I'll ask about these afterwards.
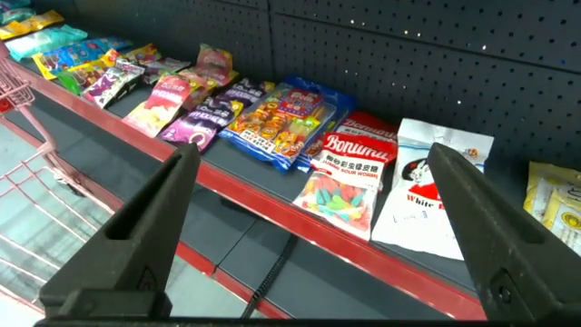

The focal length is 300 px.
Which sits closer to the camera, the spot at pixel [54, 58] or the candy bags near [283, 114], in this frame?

The candy bags near [283, 114].

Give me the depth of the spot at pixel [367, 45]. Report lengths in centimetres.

Roughly 55.4 centimeters.

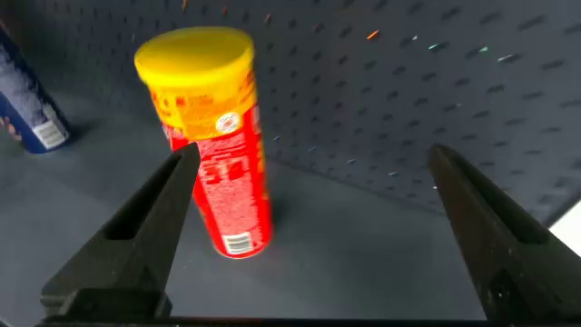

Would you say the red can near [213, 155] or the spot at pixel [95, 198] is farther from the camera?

The spot at pixel [95, 198].

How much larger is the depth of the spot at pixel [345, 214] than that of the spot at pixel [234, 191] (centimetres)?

Roughly 11.5 centimeters.

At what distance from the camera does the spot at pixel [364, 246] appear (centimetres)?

Roughly 31.7 centimeters.

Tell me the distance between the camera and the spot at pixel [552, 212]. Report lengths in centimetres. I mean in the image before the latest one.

Roughly 43.0 centimeters.

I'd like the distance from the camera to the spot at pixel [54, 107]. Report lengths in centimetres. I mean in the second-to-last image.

Roughly 138.5 centimeters.

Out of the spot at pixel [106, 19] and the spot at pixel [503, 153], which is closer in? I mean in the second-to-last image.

The spot at pixel [503, 153].

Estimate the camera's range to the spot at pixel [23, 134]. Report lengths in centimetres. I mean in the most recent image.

Roughly 38.7 centimeters.

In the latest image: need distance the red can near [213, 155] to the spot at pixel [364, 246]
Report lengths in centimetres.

Roughly 19.8 centimeters.

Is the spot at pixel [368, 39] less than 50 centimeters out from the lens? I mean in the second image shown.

Yes.

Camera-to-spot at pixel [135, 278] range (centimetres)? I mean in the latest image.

Roughly 7.4 centimeters.

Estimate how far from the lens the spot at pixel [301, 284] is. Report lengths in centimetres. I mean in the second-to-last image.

Roughly 79.5 centimeters.

